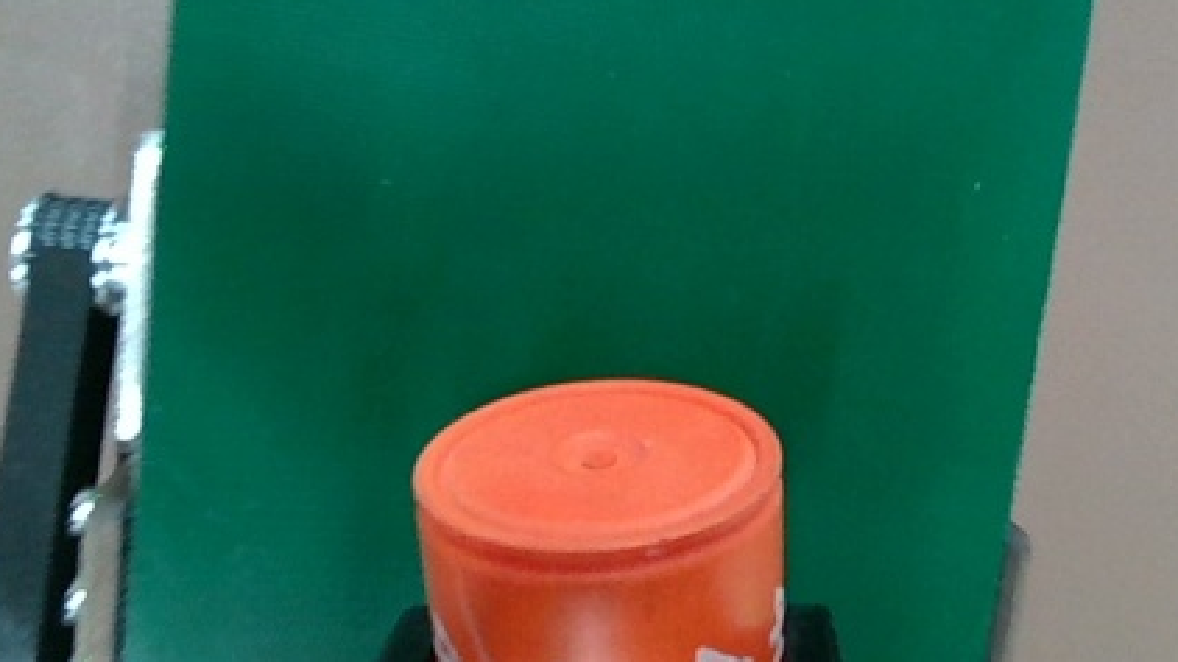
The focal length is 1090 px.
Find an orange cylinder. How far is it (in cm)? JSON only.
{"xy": [601, 520], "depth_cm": 11.8}
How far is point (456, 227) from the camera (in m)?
0.171
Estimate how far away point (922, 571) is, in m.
0.195
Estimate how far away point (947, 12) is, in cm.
18.4
